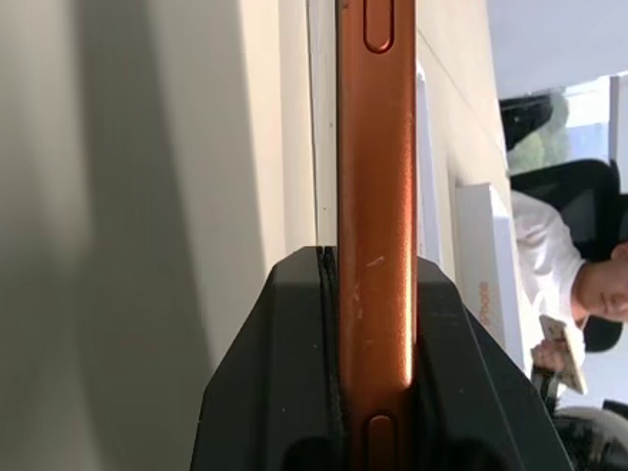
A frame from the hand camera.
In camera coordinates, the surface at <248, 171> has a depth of 6.3 inches.
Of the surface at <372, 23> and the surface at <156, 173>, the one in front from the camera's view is the surface at <372, 23>.
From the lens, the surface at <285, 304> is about 3.0 inches away.
